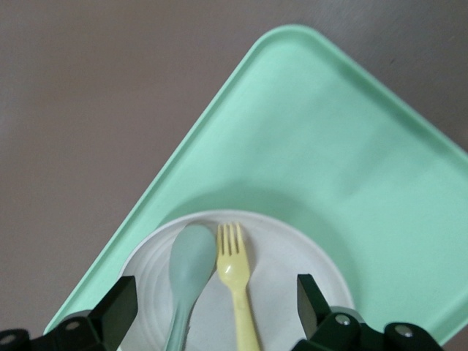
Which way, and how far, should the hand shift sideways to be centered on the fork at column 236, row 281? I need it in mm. 11 to the right
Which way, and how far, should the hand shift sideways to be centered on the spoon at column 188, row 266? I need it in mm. 25 to the left
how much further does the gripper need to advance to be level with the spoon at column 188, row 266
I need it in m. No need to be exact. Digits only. 0.05
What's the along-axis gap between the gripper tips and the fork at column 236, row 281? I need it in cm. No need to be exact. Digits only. 7
